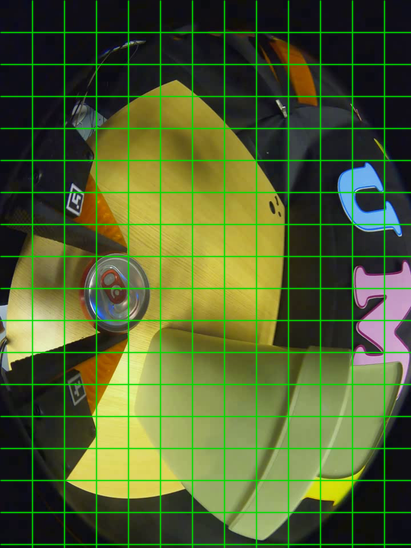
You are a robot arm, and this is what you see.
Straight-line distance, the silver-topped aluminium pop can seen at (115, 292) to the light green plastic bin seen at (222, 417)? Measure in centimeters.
13.8 cm

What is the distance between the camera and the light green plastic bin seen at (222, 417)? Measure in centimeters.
11.6 cm

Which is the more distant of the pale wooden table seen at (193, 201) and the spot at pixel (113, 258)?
the pale wooden table seen at (193, 201)

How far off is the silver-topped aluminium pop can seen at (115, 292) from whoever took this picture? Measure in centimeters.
11.7 cm

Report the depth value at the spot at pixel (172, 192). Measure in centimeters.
32.9 cm

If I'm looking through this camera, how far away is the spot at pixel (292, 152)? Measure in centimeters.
63.8 cm

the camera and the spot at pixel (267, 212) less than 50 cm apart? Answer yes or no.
no

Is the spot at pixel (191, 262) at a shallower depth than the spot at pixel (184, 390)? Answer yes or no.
no

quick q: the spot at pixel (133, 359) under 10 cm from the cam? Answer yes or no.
no

